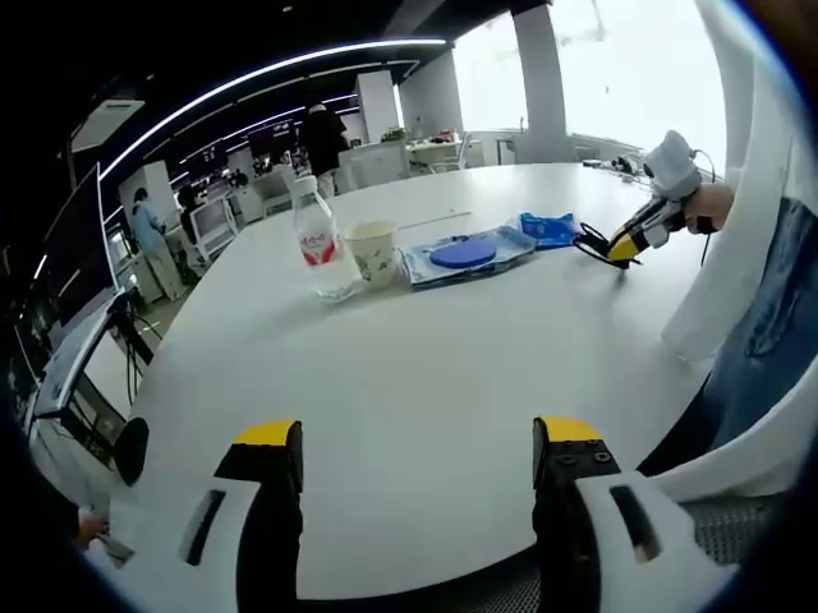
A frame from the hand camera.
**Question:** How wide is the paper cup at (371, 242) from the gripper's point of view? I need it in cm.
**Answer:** 5.6cm

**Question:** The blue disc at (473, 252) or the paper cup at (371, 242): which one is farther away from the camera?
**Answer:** the blue disc

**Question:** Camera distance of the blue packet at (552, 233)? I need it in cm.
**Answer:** 44.1cm

